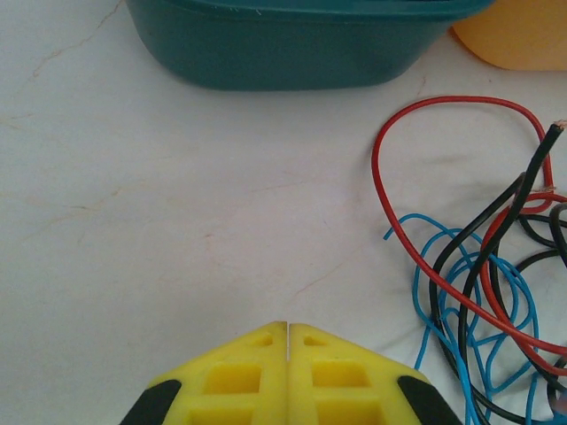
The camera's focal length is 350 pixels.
distance camera the spot at [132, 292]
I need it in centimetres. Return JSON.
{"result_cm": 13.6}
Please report the distance between the lens and the spot at [233, 305]. I need it in centimetres. Return JSON.
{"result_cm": 14.2}
How far is the spot at [405, 330] from me, looking through this camera in centimetres? Return JSON.
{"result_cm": 15.2}
What is the distance between the camera and the spot at [336, 297] in centimetres? Return JSON.
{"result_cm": 15.1}
Compare the depth of the spot at [205, 81] and the spot at [58, 367]. Which is farther? Return JSON.
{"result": "spot at [205, 81]"}
What's the range from the camera to the spot at [516, 63] in centimetres? Return JSON.
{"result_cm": 19.2}
I want to know how far the spot at [233, 305] is from the spot at [336, 297]. I need it in centimetres. Return JSON.
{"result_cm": 4.4}
